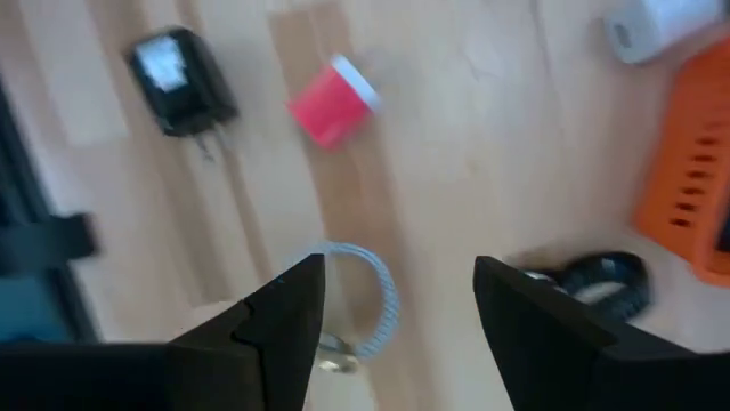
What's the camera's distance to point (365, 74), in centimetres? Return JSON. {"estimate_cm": 18.9}
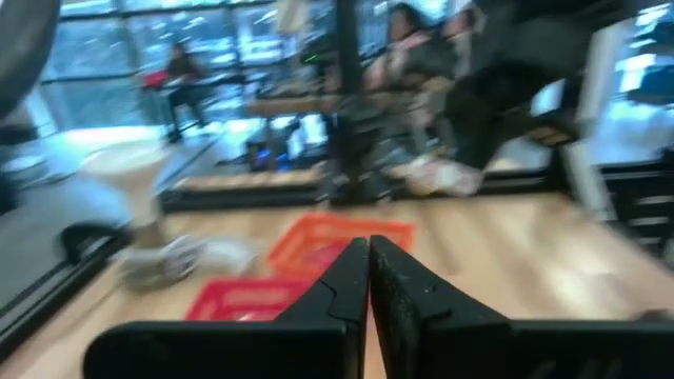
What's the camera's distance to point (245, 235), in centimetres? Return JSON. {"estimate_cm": 53.7}
